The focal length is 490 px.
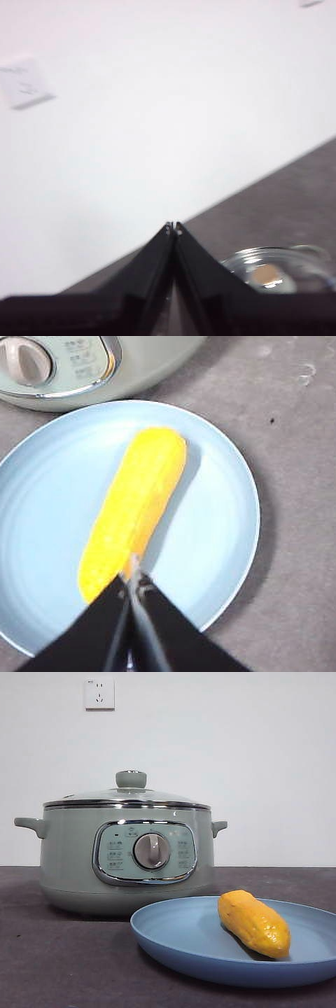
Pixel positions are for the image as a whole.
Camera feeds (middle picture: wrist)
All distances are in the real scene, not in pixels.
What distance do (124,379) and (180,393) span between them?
0.059 m

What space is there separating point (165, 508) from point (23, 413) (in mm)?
165

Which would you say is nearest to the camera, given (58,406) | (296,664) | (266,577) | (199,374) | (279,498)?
(296,664)

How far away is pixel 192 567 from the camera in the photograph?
1.065ft

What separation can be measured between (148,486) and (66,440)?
0.097 meters

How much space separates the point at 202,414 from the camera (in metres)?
0.391

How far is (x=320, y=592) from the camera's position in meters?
0.310

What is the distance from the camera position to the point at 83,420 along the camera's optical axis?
0.380 meters

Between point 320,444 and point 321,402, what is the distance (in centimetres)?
3.8

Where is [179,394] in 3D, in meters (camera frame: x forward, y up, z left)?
(0.405, 0.090, -0.009)

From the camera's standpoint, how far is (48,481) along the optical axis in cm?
37.3

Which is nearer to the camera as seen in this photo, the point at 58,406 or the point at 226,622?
the point at 226,622

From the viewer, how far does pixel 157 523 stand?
1.128 feet

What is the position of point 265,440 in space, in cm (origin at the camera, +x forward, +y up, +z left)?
(37.0, 4.7, -7.1)

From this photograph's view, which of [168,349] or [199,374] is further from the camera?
[199,374]

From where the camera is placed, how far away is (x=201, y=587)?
31.7cm

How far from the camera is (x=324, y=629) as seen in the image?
299 millimetres

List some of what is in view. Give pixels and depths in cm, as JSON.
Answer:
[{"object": "cob", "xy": [133, 511], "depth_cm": 31.3}]
